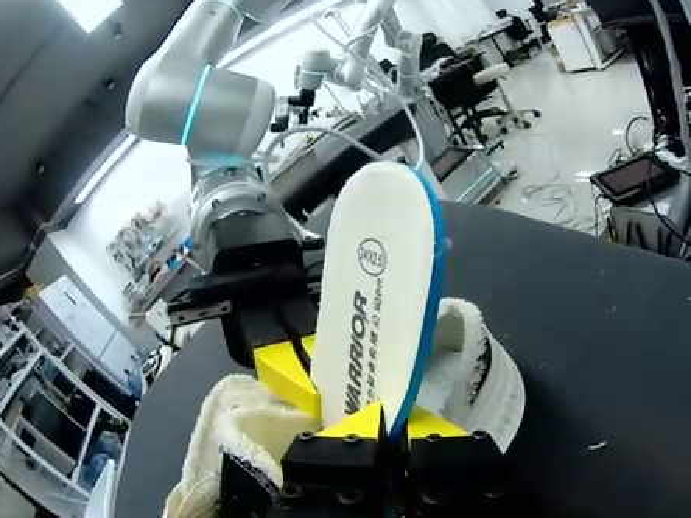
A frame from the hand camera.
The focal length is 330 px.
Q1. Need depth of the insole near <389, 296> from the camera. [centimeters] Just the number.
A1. 9.5

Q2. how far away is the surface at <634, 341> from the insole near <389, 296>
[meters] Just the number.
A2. 0.129

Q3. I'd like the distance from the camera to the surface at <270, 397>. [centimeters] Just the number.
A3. 14.3

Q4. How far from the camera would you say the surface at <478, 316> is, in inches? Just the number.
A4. 5.3

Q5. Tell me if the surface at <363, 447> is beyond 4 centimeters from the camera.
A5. yep

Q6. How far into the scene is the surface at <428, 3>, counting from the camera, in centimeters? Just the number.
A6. 408.9

